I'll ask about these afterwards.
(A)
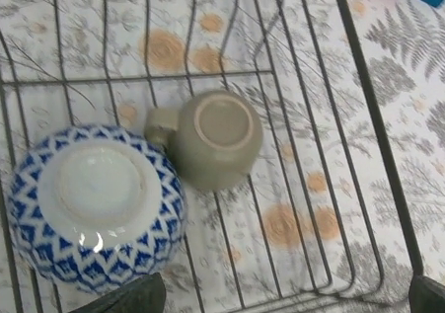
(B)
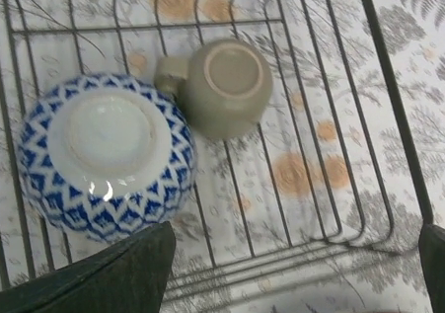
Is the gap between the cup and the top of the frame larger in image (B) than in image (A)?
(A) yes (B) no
(B)
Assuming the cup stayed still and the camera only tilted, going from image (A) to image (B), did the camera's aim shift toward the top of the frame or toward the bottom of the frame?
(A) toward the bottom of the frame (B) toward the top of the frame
(A)
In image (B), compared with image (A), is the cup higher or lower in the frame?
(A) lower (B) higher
(B)
